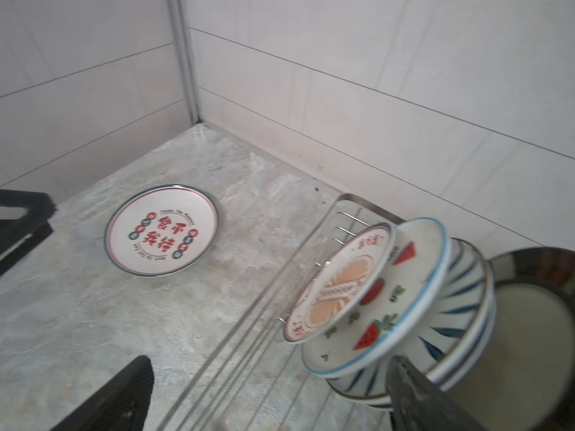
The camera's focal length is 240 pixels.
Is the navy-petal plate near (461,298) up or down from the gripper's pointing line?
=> down
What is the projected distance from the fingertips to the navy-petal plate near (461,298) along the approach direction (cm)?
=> 9 centimetres
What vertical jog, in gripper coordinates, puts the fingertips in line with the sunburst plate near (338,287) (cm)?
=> 11 centimetres down
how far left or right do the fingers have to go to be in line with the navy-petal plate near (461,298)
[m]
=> 0.17 metres to the right
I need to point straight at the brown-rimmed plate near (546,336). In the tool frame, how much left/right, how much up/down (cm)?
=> 22 centimetres to the right and 6 centimetres down
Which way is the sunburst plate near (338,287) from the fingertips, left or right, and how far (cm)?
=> 10 centimetres to the right
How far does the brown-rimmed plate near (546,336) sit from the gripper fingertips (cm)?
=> 24 centimetres
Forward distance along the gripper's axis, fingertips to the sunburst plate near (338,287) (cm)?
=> 18 centimetres
